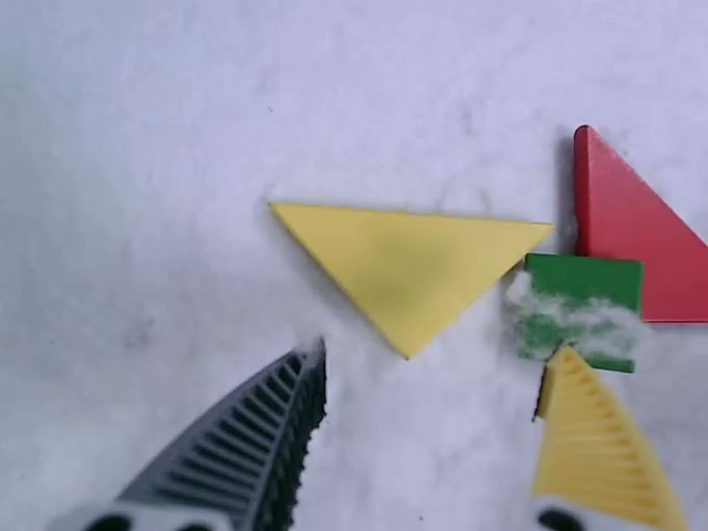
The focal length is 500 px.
**Report the point-to-point distance between the spot at (330, 263) and the spot at (645, 216). In centimetres, please.**
9.8 cm.

**I want to know how far the spot at (43, 263) is from the camera. In centimetres, please.**
14.8 cm.

**Find the real distance, not the image one, between the spot at (602, 322) and the spot at (32, 39). In centimetres, please.**
18.7 cm.

